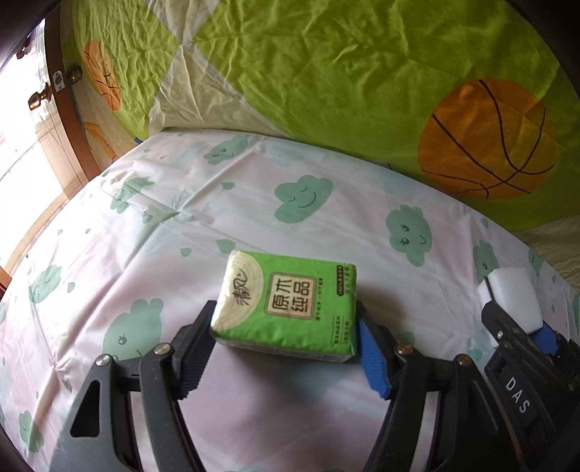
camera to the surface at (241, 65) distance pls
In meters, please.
0.157 m

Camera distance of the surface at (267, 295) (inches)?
4.0 in

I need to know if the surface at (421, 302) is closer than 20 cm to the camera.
yes

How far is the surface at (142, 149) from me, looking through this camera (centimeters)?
26.2 cm

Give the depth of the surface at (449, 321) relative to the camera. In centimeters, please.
11.4 cm

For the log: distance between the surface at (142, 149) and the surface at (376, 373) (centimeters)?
37.1 cm

